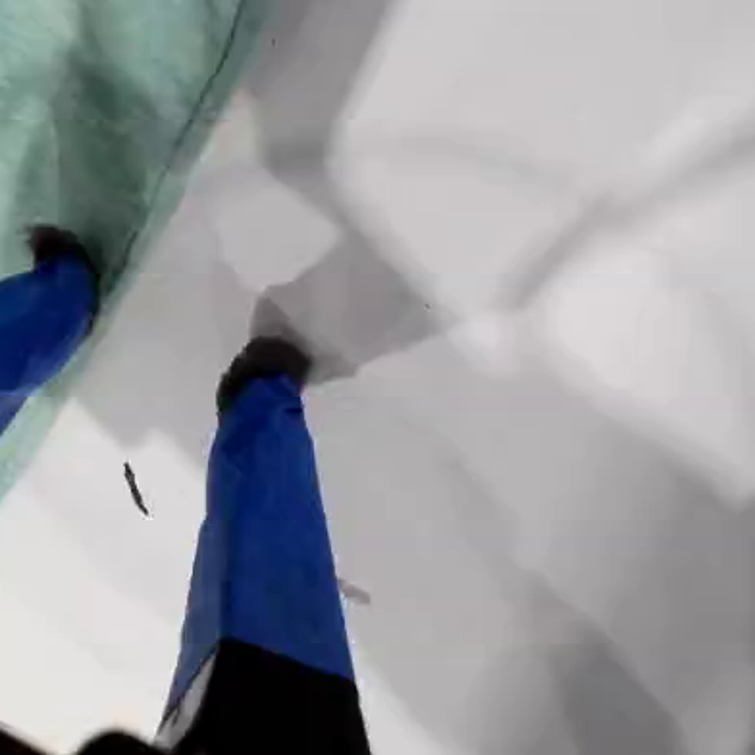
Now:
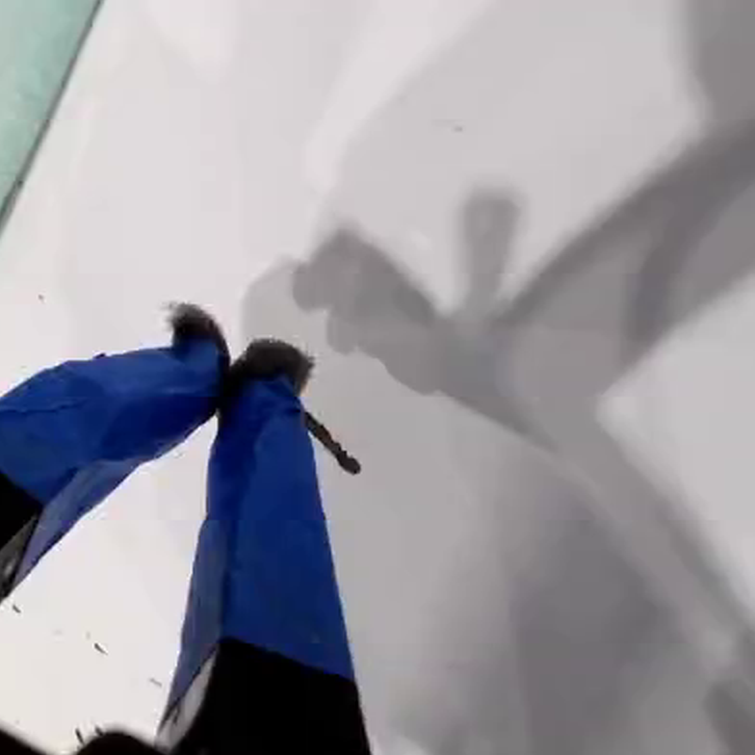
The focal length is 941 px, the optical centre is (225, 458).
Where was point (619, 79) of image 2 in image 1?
[584, 265]
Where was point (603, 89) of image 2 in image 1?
[570, 273]
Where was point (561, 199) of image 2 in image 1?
[544, 362]
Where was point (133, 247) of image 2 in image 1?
[87, 410]
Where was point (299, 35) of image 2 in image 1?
[233, 220]
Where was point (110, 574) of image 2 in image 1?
[135, 685]
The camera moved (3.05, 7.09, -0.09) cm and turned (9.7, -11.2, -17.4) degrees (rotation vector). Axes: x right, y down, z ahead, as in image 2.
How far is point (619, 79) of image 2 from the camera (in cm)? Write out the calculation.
Same point in image 1: (584, 265)
Lens distortion: small
Corrected for the turn = (584, 265) rotated by (-9.7, 11.2, 17.4) degrees = (829, 569)
Shift in y = 569 − 79 = 490 px
Pixels from centre = 569 − 458 = 111 px
Depth = (focal length × move down − pixels from centre × move ahead) ÷ shift = (941 × 7.09 − 111 × (-0.09)) ÷ 490 = (6671.69 − (-9.99)) ÷ 490 = 6681.68 ÷ 490 = 13.6 cm
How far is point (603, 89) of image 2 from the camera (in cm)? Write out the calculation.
Same point in image 1: (570, 273)
Lens distortion: small
Corrected for the turn = (570, 273) rotated by (-9.7, 11.2, 17.4) degrees = (811, 573)
Shift in y = 573 − 89 = 484 px
Pixels from centre = 573 − 458 = 115 px
Depth = (focal length × move down − pixels from centre × move ahead) ÷ shift = (941 × 7.09 − 115 × (-0.09)) ÷ 484 = (6671.69 − (-10.35)) ÷ 484 = 6682.04 ÷ 484 = 13.8 cm
